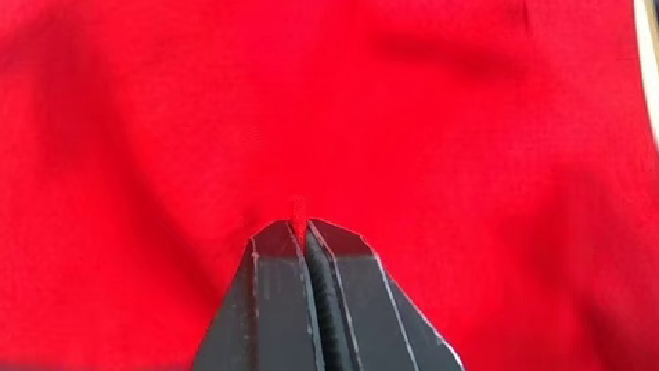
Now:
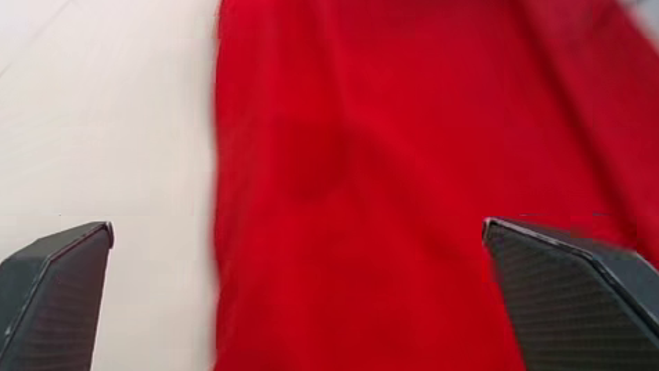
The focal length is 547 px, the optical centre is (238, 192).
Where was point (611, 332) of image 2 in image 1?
on the gripper
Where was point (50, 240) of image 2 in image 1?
on the gripper
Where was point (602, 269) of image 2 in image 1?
on the gripper
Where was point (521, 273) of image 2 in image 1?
on the gripper
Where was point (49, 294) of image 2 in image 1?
on the gripper
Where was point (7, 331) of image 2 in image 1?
on the gripper
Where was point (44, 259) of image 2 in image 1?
on the gripper
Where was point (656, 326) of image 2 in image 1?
on the gripper
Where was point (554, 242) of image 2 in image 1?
on the gripper
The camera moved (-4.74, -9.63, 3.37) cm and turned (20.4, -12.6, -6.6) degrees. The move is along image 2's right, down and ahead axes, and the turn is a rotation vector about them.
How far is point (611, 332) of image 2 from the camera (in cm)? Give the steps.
Same point in image 1: it moves with the camera, so can't triangulate
Estimated depth ≈ 6.6 cm
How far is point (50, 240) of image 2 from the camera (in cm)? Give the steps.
Same point in image 1: it moves with the camera, so can't triangulate
Estimated depth ≈ 9.2 cm
